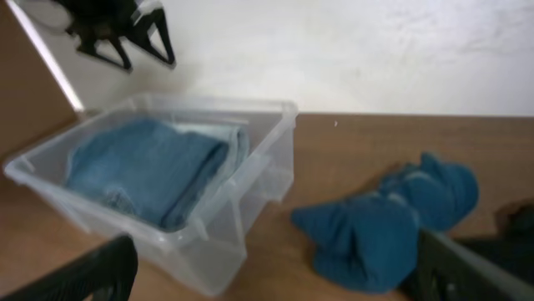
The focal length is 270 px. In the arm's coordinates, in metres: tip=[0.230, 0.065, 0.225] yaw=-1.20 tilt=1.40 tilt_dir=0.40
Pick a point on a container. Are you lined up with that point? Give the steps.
Container: at (198, 252)
Where the gripper would land if it went straight down: below the picture
Offset right in the picture ~ -0.092 m
Offset up in the picture ~ 0.108 m
Picture right, in the arm's axes = (cos(yaw), sin(yaw)) = (cos(-1.20), sin(-1.20)) = (0.362, -0.932)
Picture up, in the arm's axes = (-sin(yaw), cos(yaw)) = (0.932, 0.362)
Move = offset right * picture right + offset up * picture up = -0.092 * (0.362, -0.932) + 0.108 * (0.932, 0.362) = (0.067, 0.125) m
Target = tip + move = (0.230, 0.065) + (0.067, 0.125) = (0.297, 0.190) m
Distance to move = sqrt(0.067**2 + 0.125**2) = 0.142 m
Lined up (within 0.02 m)? 0.142 >= 0.02, so no
